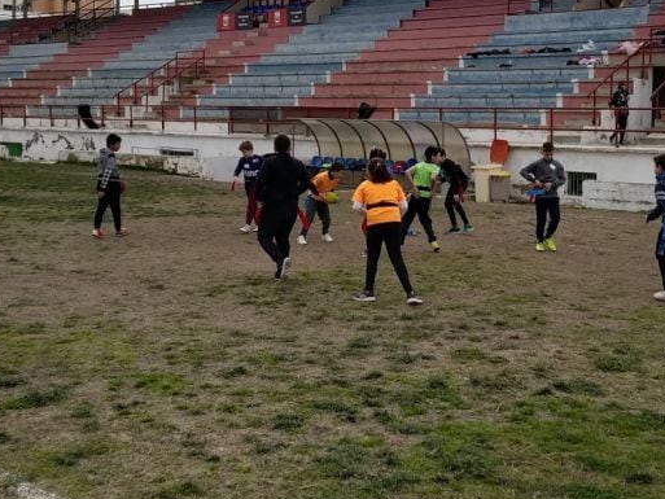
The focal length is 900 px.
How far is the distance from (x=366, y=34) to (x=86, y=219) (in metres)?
19.8

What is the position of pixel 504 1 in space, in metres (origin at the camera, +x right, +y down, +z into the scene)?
(6.48, -9.29, 32.81)

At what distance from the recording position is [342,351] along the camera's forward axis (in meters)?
8.34

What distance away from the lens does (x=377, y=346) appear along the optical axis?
28.0 ft

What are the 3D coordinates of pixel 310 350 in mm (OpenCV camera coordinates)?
(-190, 902, 8387)

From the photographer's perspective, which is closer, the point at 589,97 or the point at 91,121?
the point at 589,97

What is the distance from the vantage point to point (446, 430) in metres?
6.26

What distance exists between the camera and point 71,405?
22.7ft

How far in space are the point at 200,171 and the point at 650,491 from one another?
77.0 feet

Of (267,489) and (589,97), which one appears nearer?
(267,489)

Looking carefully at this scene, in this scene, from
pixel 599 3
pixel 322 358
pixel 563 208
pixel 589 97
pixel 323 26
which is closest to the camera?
pixel 322 358

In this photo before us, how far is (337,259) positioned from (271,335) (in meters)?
4.66

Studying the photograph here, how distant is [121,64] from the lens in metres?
41.5

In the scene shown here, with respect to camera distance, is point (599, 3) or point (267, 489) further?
point (599, 3)

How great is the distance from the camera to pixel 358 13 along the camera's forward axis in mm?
37797

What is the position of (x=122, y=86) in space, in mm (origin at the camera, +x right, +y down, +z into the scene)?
(-8968, -7029, 38798)

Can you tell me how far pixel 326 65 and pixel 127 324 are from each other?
25189 millimetres

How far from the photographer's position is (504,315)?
9.80 m

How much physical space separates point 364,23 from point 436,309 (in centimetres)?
2783

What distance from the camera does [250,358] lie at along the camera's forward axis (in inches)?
320

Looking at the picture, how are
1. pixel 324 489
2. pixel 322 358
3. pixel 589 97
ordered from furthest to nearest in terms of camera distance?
pixel 589 97, pixel 322 358, pixel 324 489

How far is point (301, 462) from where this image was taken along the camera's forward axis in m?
5.76

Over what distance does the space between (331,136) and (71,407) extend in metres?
17.4
